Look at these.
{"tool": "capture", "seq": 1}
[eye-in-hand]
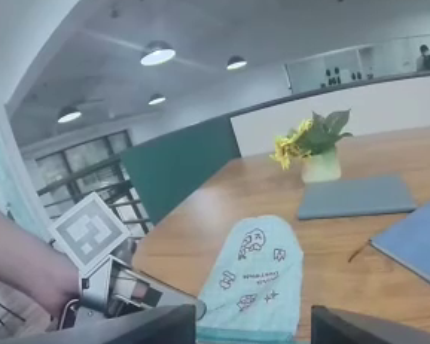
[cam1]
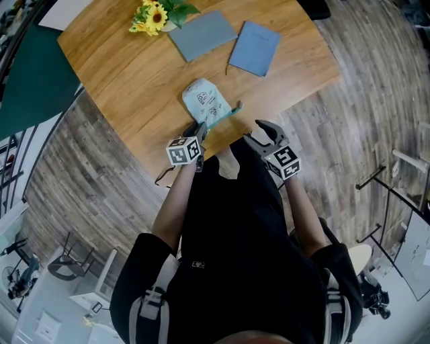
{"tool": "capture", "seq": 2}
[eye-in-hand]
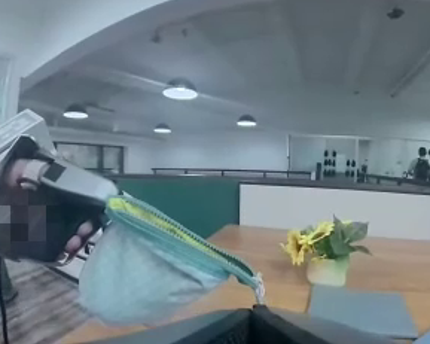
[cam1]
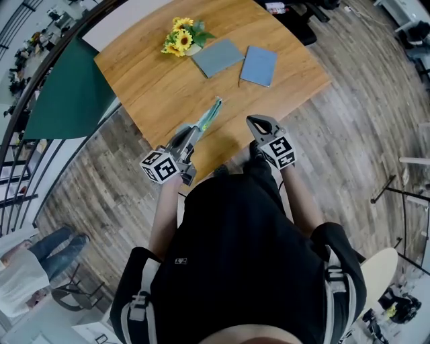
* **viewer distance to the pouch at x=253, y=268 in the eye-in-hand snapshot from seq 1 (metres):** 0.27
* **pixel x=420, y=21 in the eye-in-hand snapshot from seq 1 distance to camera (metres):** 3.33
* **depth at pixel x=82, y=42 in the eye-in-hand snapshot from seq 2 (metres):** 1.82
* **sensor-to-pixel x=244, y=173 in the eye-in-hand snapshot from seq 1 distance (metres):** 0.82
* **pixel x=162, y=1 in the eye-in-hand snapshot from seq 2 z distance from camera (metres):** 1.40
